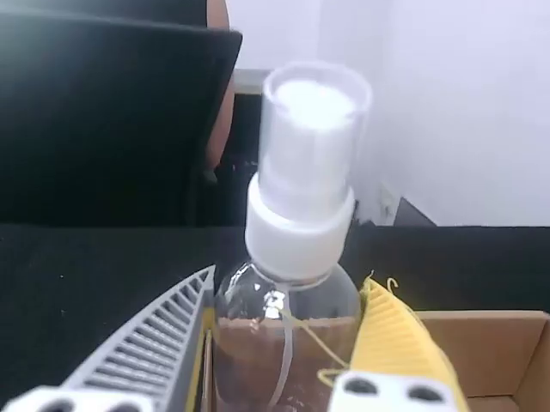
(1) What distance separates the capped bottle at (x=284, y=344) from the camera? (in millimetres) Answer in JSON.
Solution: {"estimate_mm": 99}
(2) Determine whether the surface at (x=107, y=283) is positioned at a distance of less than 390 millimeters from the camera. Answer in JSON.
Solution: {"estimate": true}
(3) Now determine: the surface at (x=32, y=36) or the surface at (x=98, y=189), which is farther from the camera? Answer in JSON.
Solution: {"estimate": "surface at (x=98, y=189)"}
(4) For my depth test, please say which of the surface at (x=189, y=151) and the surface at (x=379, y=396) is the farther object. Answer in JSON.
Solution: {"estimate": "surface at (x=189, y=151)"}
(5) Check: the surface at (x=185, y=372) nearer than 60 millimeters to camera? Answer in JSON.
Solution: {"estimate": false}
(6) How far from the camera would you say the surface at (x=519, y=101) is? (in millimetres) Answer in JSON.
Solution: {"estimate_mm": 793}
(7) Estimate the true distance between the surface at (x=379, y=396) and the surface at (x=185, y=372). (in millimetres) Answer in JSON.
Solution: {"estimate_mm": 42}
